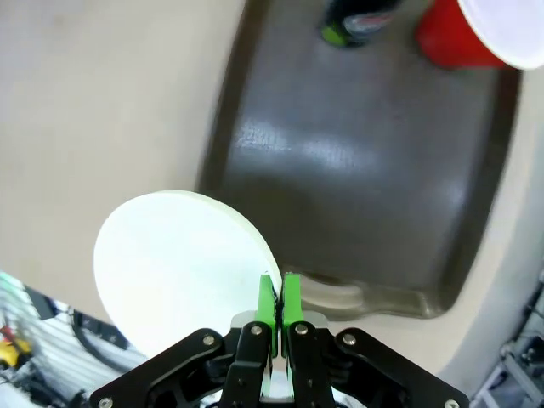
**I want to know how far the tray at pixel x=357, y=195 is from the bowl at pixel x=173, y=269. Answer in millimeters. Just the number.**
184

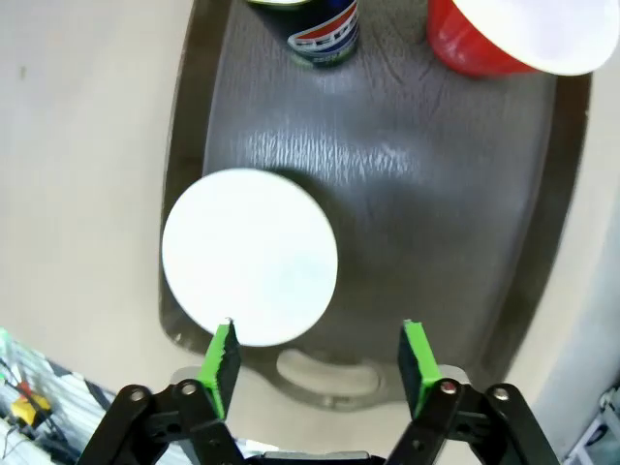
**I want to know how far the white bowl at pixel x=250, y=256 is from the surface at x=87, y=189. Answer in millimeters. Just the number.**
190

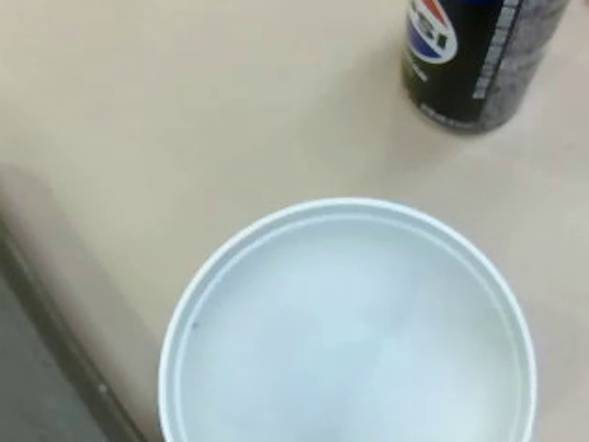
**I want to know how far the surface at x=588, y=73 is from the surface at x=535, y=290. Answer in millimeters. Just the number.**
106

